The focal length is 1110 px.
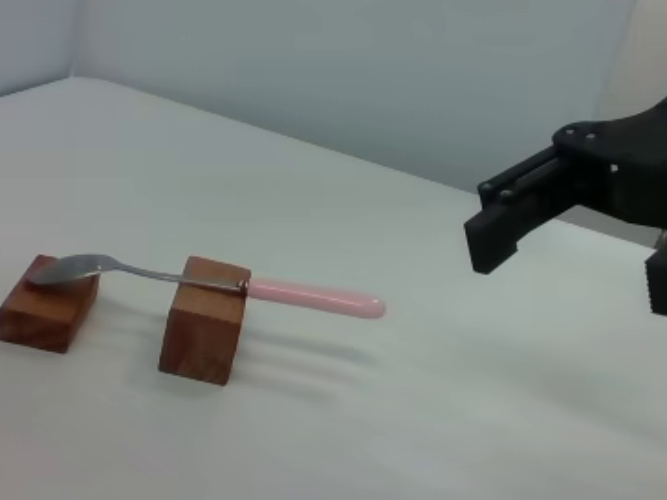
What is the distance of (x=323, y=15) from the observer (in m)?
0.797

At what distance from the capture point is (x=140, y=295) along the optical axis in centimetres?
50.8

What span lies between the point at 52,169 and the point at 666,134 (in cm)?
40.2

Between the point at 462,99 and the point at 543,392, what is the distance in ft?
1.086

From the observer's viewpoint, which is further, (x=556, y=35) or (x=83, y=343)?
(x=556, y=35)

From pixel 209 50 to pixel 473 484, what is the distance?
0.480m

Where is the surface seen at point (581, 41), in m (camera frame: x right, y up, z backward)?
(0.170, 0.143, -0.776)

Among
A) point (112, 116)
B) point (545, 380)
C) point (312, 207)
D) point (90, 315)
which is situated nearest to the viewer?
point (90, 315)

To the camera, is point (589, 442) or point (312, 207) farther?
point (312, 207)

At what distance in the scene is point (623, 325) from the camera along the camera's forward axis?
62.6 centimetres

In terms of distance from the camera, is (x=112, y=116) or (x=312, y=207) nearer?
(x=312, y=207)

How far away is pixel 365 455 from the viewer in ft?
1.406

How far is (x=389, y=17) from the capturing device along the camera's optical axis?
78.9 centimetres

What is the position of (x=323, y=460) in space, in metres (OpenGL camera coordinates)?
(-0.004, -0.079, -0.417)

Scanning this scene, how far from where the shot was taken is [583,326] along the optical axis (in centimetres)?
60.9

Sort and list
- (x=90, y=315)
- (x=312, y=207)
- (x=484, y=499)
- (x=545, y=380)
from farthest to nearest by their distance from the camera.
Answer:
1. (x=312, y=207)
2. (x=545, y=380)
3. (x=90, y=315)
4. (x=484, y=499)

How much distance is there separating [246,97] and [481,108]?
6.78 inches

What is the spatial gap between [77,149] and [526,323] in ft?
0.953

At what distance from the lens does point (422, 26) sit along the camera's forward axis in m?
0.787

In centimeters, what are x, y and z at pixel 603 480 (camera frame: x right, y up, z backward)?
(10.8, -9.3, -45.6)

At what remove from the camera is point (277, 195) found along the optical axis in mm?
689

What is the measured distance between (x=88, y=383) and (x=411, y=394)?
0.140 metres

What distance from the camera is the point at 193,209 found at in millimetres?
629
